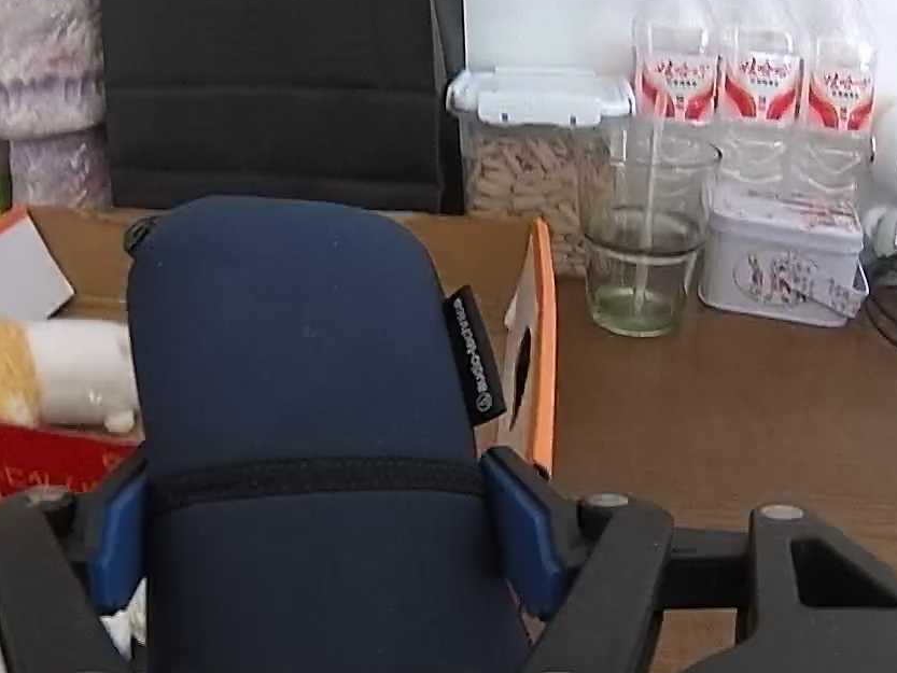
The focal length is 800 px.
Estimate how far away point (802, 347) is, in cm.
41.7
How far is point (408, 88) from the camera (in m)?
0.50
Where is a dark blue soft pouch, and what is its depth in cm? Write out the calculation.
Position in the image: (303, 397)
Edges: (143, 451), (473, 431)
Apparent size = sqrt((473 - 143)^2 + (451 - 431)^2) = 331 px
Physical size: about 5.5 cm
Depth = focal length * physical size / apparent size = 800 * 5.5 / 331 = 13.3 cm
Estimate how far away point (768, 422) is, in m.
0.35
